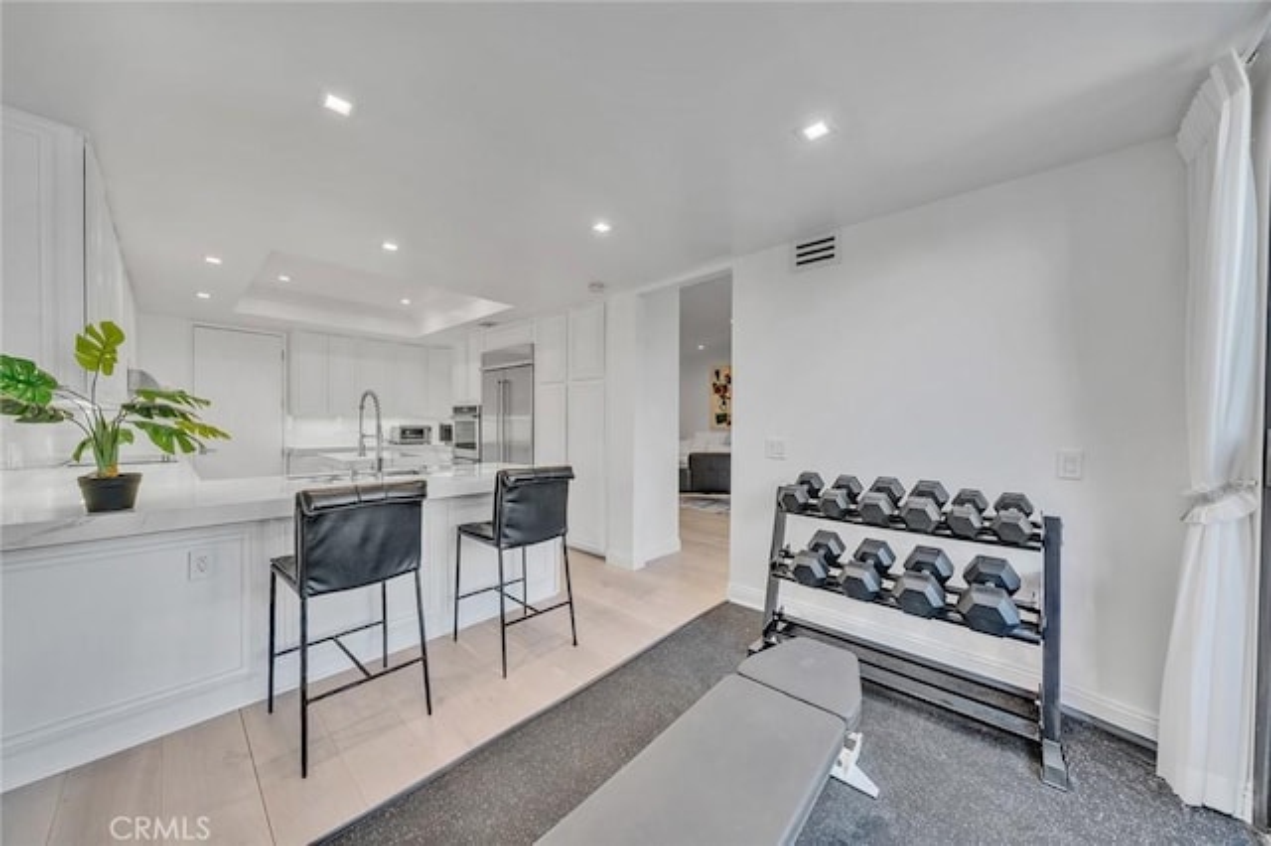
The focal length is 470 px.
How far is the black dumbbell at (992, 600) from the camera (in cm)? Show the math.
Opposite edges: (988, 555), (988, 634)
Actual size: about 31.3 cm
Apparent size = 634 - 555 = 79 px
Distance = focal length * actual size / apparent size = 470 * 31.3 / 79 = 186.2 cm
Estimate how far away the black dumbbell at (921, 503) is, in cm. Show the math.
Opposite edges: (924, 480), (924, 533)
Actual size: about 24.3 cm
Apparent size = 533 - 480 = 53 px
Distance = focal length * actual size / apparent size = 470 * 24.3 / 53 = 215.5 cm
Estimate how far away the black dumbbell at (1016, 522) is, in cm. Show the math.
Opposite edges: (1013, 492), (1013, 545)
Actual size: about 22.2 cm
Apparent size = 545 - 492 = 53 px
Distance = focal length * actual size / apparent size = 470 * 22.2 / 53 = 196.9 cm
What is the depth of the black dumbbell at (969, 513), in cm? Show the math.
Opposite edges: (967, 488), (967, 538)
Actual size: about 21.9 cm
Apparent size = 538 - 488 = 50 px
Distance = focal length * actual size / apparent size = 470 * 21.9 / 50 = 205.9 cm
